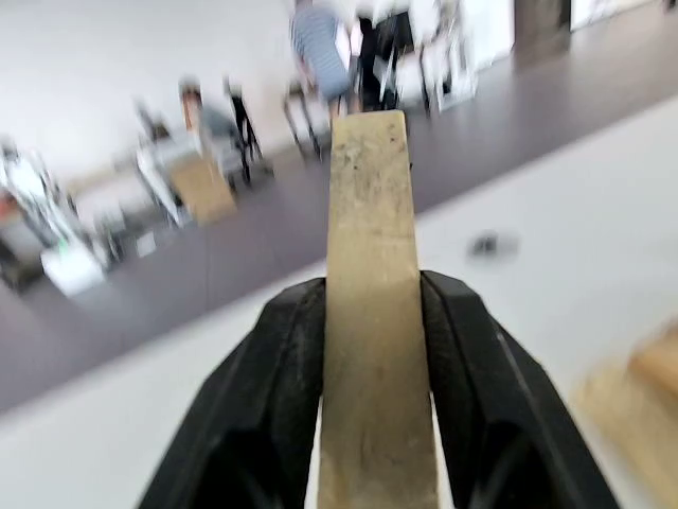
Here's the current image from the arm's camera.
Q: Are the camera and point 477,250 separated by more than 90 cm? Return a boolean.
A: False
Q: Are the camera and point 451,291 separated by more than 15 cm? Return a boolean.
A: False
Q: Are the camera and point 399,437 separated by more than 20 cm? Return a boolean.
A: False
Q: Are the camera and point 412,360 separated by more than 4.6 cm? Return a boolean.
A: True
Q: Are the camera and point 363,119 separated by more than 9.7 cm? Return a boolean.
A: True
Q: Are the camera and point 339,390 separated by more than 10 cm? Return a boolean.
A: False
